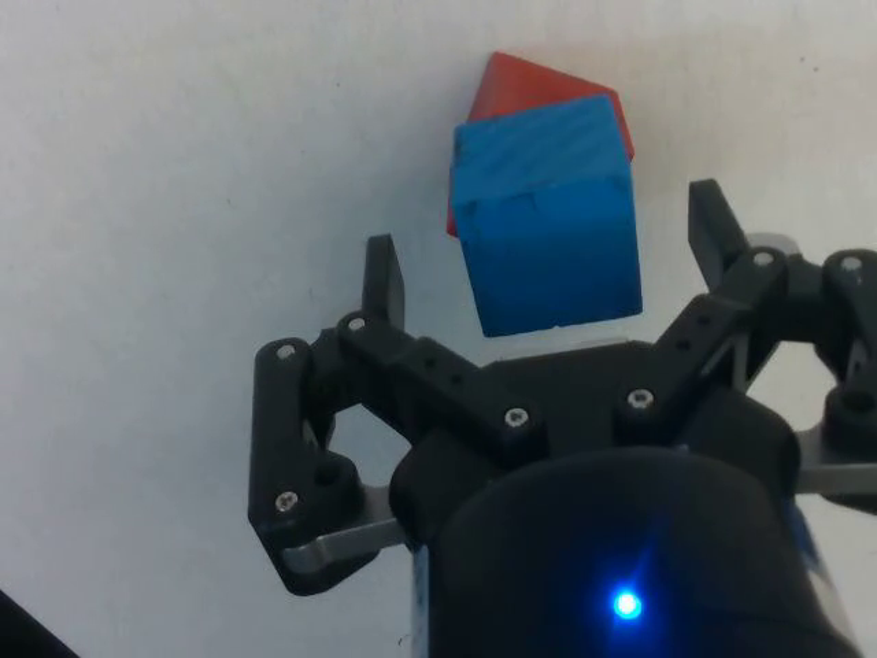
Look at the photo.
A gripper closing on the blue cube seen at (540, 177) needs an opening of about 4.7 cm.
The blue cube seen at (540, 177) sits 22.3 cm from the camera.
